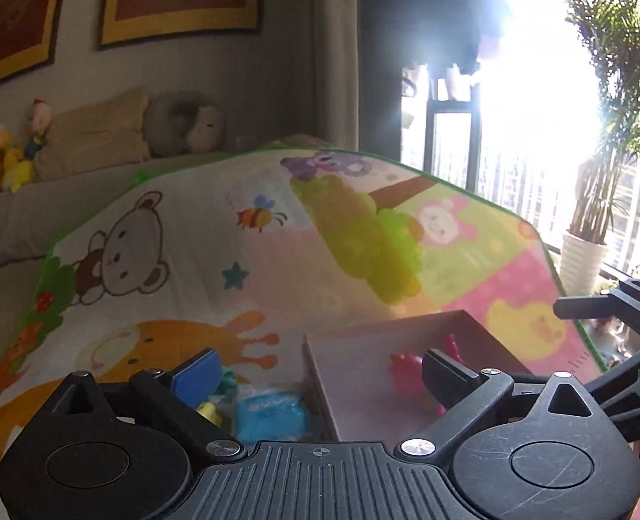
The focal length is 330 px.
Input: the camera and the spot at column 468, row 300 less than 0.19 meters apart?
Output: no
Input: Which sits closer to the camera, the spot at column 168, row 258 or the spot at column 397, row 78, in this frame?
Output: the spot at column 168, row 258
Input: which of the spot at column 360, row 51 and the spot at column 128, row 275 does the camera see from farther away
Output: the spot at column 360, row 51
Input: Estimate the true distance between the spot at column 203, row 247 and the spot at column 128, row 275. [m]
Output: 0.174 meters
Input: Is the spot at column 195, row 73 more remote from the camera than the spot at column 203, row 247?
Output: yes
